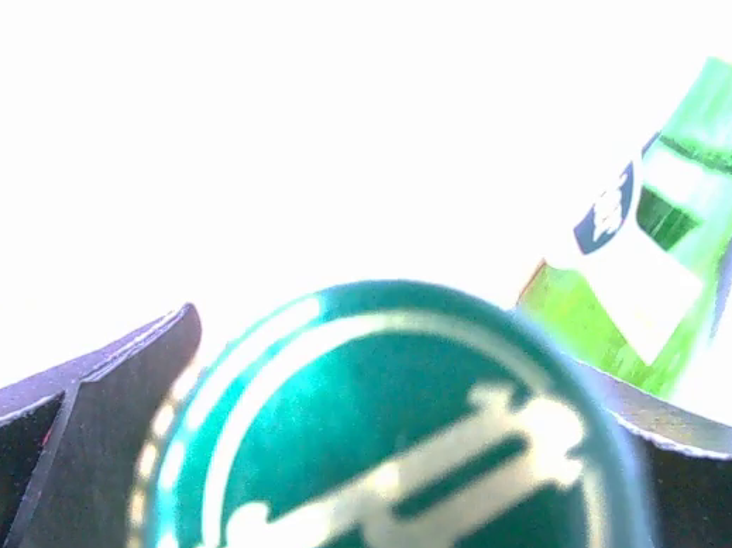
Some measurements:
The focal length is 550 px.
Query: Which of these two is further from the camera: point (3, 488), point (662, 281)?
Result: point (662, 281)
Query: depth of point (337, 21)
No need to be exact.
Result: about 37 cm
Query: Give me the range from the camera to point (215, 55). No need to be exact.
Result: about 36 cm
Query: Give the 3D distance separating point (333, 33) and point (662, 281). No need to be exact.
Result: about 29 cm
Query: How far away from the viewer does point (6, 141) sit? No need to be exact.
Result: about 34 cm
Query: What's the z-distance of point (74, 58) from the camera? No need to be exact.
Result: about 33 cm
